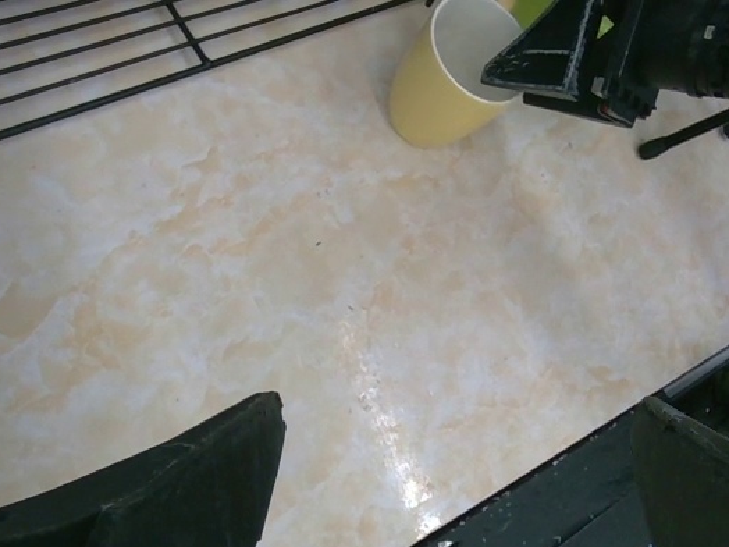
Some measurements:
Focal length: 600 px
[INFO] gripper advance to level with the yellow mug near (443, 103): 309 mm.
